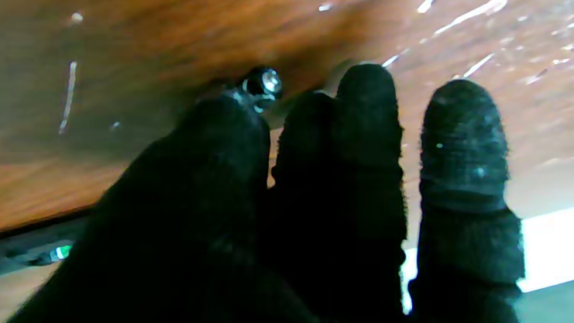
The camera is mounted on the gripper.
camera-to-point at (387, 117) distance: 114 millimetres
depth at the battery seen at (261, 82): 120 millimetres
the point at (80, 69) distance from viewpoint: 100 millimetres
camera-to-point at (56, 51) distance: 92 millimetres
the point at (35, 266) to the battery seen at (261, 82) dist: 173 millimetres
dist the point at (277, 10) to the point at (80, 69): 51 millimetres
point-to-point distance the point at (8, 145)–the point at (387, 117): 112 millimetres
